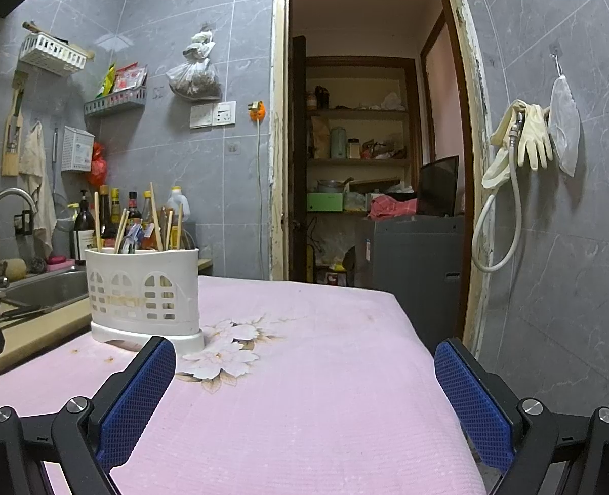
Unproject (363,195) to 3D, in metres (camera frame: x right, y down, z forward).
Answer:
(0.427, -0.374, 2.200)

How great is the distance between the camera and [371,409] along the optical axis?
0.248m

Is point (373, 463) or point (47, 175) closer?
point (373, 463)

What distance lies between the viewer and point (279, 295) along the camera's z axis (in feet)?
1.985

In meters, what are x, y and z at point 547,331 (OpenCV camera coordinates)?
(0.704, 0.240, 0.670)

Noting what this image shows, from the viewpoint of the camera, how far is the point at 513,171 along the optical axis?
76.0cm

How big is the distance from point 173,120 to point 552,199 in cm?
127.4

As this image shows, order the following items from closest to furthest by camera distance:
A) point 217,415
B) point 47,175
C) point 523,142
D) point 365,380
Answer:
point 217,415 → point 365,380 → point 523,142 → point 47,175

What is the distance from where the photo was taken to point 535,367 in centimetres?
69.9

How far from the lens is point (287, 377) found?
0.313m

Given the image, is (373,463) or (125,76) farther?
(125,76)

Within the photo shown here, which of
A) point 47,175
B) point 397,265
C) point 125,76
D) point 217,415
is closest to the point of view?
point 217,415

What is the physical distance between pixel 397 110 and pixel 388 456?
232.3cm

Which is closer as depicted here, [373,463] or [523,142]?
[373,463]

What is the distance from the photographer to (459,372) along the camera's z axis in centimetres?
8.8

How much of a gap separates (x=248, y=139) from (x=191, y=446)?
95.3 cm

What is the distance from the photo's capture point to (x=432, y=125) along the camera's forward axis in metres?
1.903

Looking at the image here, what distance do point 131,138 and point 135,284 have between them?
3.116 ft

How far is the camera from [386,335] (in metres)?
0.409

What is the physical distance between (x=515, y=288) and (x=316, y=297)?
0.760 meters

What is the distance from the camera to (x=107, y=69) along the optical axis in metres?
0.994

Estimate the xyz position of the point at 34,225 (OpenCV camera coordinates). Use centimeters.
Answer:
(-85.9, -7.1, 70.9)

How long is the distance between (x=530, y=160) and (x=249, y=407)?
859 millimetres
